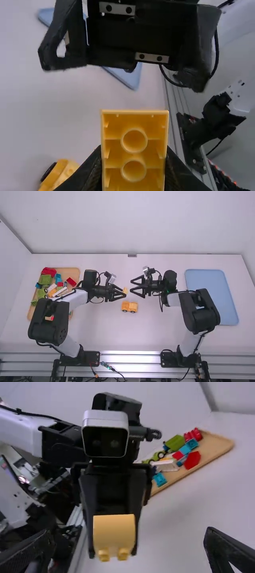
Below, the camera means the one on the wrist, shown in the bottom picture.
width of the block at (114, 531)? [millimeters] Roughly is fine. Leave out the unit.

32

